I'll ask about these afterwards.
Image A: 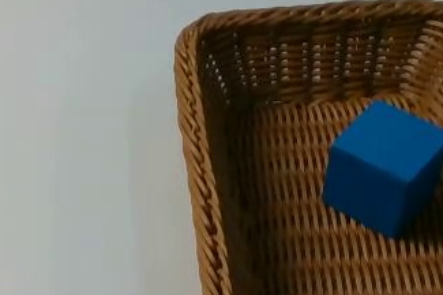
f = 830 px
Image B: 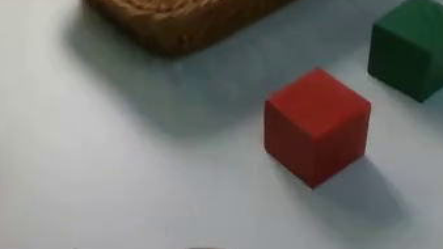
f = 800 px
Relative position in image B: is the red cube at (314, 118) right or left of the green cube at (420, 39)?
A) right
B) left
B)
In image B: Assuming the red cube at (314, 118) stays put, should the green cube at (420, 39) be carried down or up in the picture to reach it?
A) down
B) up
A)
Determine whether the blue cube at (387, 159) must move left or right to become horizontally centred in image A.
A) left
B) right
A)
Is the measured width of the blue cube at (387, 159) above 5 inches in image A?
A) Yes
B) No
B)
